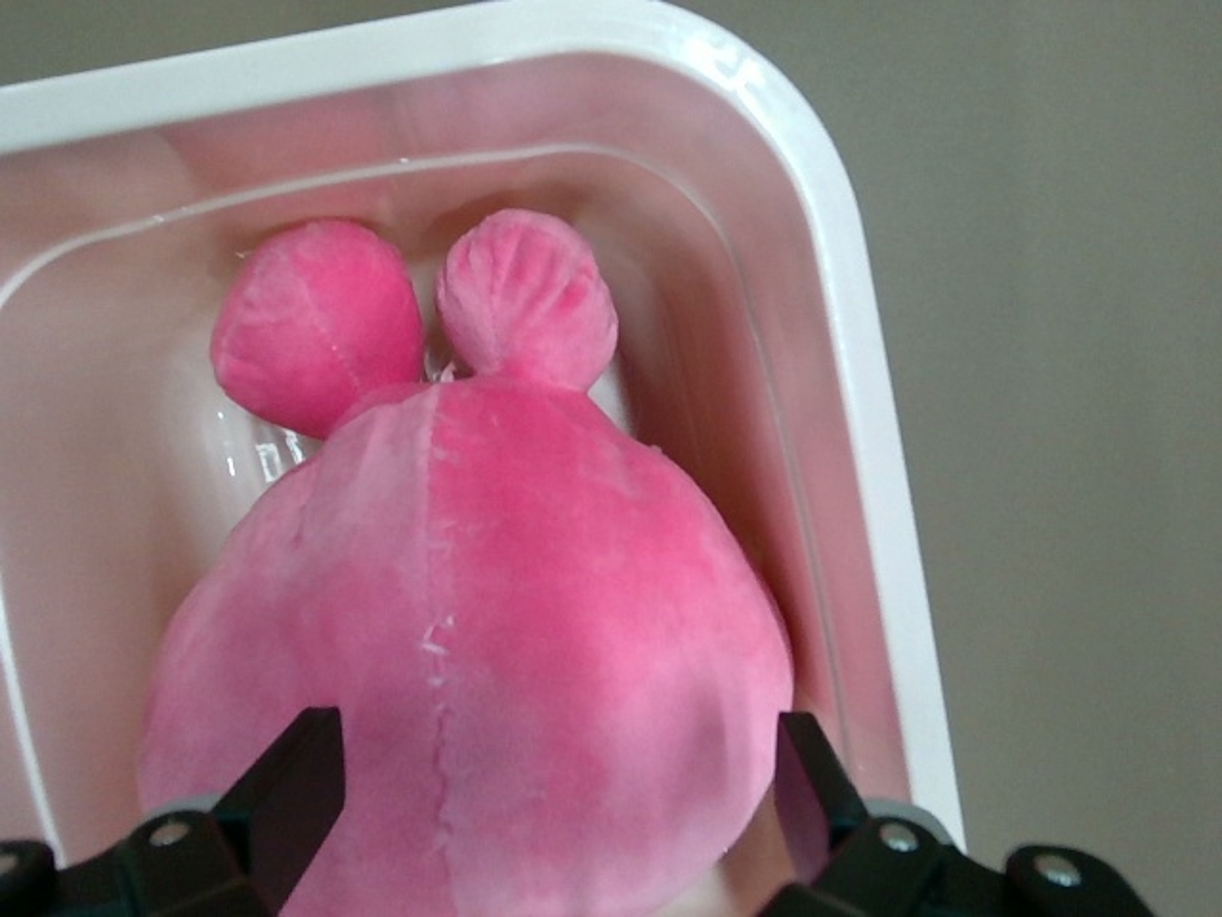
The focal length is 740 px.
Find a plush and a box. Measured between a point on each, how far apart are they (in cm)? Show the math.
Plush: at (541, 631), depth ≈ 15.9 cm
Box: at (621, 115), depth ≈ 17.7 cm
Difference across the image ≈ 12.1 cm
Depth difference = 17.7 - 15.9 = 1.8 cm
Total distance = sqrt(difference across the image^2 + depth difference^2) = sqrt(12.1^2 + 1.8^2) = 12.2 cm
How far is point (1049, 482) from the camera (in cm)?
31.5
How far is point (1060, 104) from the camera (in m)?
0.300
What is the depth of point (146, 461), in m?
0.255
